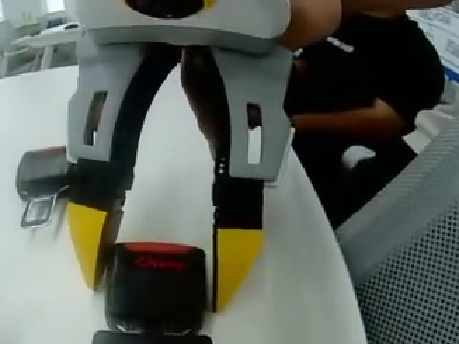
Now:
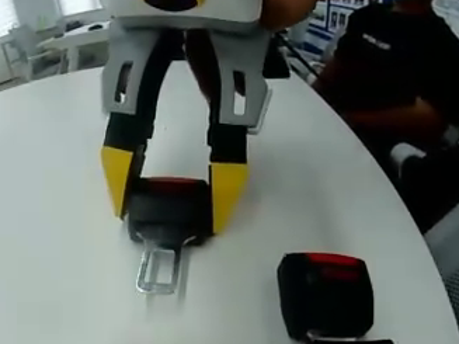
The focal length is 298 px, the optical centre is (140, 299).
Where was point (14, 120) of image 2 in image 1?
out of view
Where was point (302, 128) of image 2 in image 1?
hidden
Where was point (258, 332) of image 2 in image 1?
[75, 322]
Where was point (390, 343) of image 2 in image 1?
[206, 343]
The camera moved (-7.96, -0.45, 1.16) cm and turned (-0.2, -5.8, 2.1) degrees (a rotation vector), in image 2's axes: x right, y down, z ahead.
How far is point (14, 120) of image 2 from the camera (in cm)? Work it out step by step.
In image 1: out of view, so can't triangulate
Depth by eye ≈ 34.8 cm
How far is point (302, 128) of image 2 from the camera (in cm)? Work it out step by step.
In image 1: hidden, so can't triangulate
Depth by eye ≈ 26.0 cm
